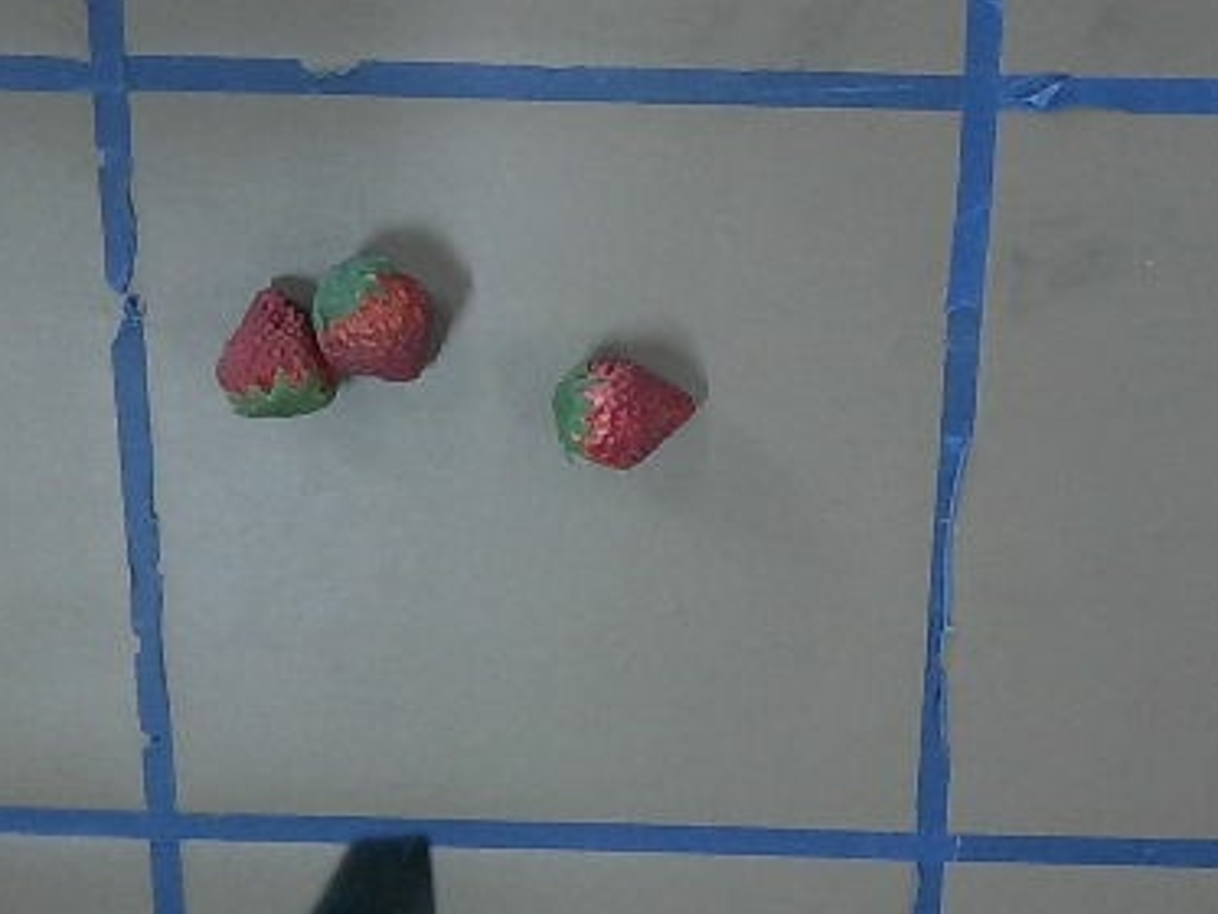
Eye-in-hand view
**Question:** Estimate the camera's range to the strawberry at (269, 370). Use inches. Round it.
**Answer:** It's 16 in away.

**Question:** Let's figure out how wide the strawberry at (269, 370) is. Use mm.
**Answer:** About 28 mm across.

